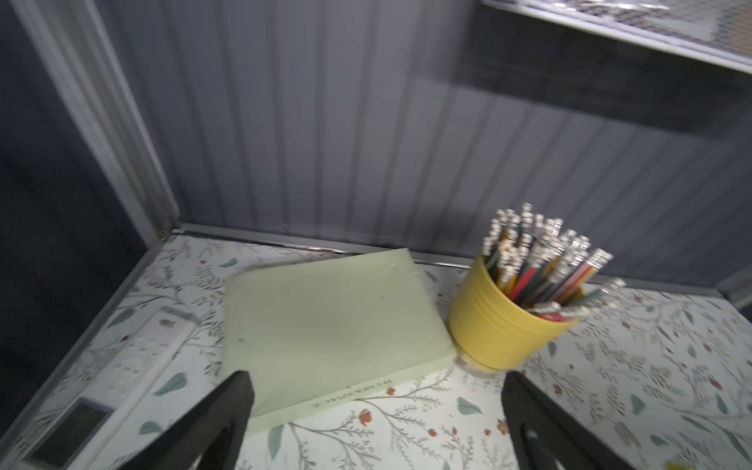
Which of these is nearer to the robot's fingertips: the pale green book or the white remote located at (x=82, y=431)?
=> closer: the pale green book
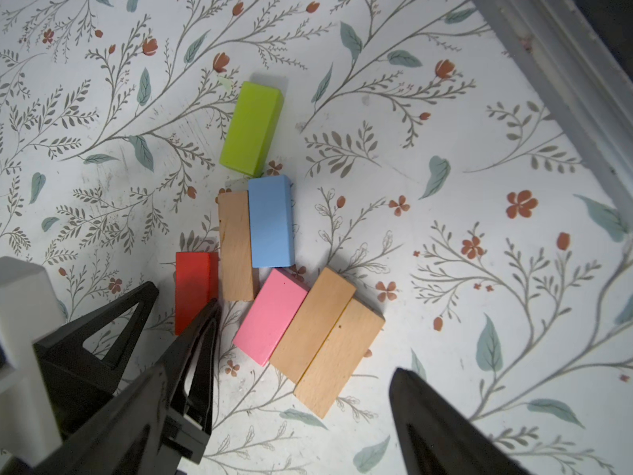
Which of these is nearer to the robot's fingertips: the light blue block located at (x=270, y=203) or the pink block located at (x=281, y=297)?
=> closer: the pink block
